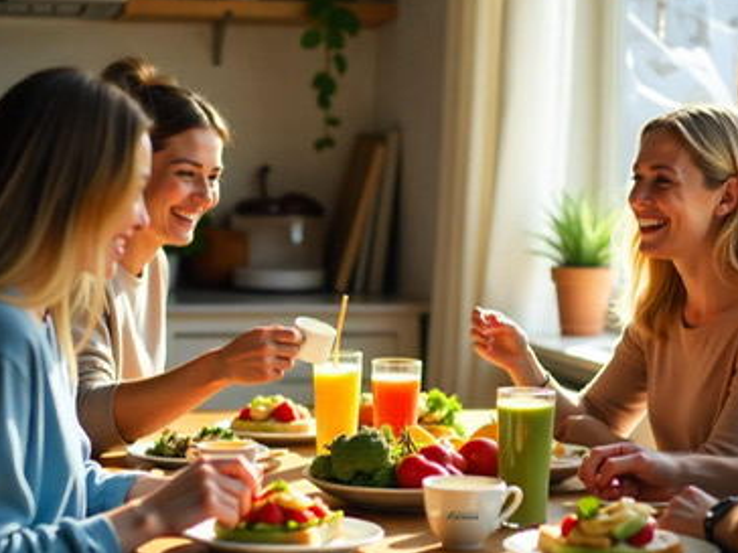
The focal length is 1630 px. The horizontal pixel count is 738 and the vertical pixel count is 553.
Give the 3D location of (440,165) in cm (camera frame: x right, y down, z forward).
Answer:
(18, -28, 411)

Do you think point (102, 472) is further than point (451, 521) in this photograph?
Yes

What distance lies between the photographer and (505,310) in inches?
154

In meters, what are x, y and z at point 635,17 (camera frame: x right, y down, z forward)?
(0.65, -0.64, 3.98)

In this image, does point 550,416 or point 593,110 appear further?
point 593,110

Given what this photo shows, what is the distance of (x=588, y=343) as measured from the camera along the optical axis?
3756 millimetres

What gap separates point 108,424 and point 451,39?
6.03 ft

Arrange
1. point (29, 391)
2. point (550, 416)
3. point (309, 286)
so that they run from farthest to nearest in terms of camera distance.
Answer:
point (309, 286) > point (550, 416) > point (29, 391)

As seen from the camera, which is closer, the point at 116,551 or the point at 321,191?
the point at 116,551

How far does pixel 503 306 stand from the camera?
3910 millimetres

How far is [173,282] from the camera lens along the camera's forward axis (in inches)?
184

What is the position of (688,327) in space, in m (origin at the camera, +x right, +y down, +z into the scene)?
(0.48, 0.08, 2.46)

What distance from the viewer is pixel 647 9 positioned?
12.9 ft

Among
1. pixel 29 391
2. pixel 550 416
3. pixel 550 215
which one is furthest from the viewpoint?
pixel 550 215

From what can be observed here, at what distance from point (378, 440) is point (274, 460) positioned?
0.32 meters

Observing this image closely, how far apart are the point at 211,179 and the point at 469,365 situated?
4.33ft

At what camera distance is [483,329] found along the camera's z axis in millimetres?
2611

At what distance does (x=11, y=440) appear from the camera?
1.54 metres

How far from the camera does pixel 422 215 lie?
452 centimetres

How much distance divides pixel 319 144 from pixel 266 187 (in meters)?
0.25

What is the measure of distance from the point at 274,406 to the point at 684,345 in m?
0.64

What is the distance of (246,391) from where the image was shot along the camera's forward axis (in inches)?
165

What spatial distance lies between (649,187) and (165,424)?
82cm
